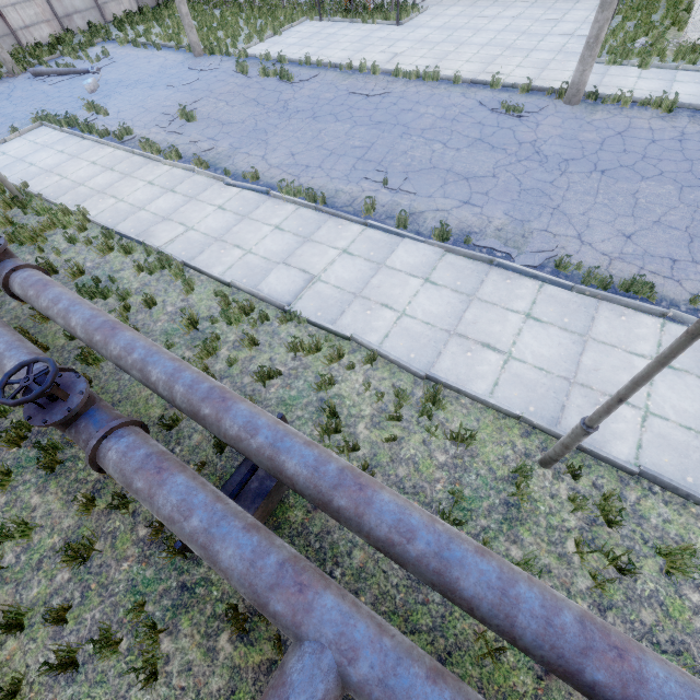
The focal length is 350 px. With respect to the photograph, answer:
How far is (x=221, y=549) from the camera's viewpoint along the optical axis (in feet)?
11.2

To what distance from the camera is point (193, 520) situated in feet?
11.8

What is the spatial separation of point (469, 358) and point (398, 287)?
2077 mm

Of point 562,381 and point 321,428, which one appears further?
point 562,381

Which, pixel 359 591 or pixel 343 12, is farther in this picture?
pixel 343 12

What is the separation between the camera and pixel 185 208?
9.45 meters

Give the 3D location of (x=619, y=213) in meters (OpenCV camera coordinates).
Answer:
(5.99, -3.02, 7.77)

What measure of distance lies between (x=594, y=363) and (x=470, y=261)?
2988 millimetres

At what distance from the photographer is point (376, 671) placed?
110 inches

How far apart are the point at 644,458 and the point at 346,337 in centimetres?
468

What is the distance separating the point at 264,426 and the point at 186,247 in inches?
243

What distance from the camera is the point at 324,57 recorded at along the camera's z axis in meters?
15.8

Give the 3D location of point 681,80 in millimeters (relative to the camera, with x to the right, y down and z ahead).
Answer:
(10766, -8744, 11352)

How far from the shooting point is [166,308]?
725 centimetres

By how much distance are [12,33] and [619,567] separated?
35184 millimetres

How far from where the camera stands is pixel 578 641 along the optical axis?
2.79 meters

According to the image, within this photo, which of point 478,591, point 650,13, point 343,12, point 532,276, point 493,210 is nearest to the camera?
point 478,591

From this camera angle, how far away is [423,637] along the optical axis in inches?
153

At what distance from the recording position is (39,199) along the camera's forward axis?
1026cm

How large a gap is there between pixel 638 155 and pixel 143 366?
40.3 feet

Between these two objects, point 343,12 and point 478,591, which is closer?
point 478,591

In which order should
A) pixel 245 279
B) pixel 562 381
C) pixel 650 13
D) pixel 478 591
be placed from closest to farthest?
pixel 478 591 < pixel 562 381 < pixel 245 279 < pixel 650 13

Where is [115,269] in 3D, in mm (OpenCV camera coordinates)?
(-5467, -1873, 8156)
